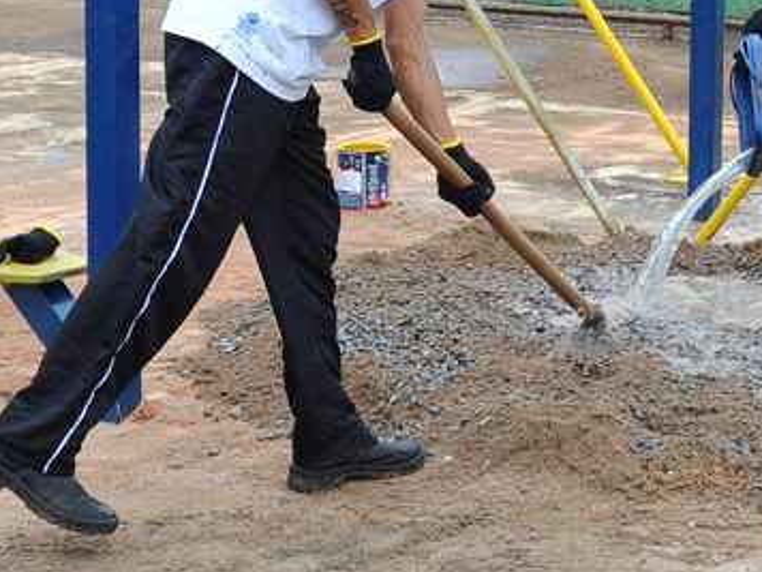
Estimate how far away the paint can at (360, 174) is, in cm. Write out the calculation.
Edge pixels: (363, 139), (363, 210)
True size ≈ 25.7 cm
Apparent size = 210 - 139 = 71 px
Focal length ≈ 2110 px
Depth = focal length * true size / apparent size = 2110 * 25.7 / 71 = 763.8 cm
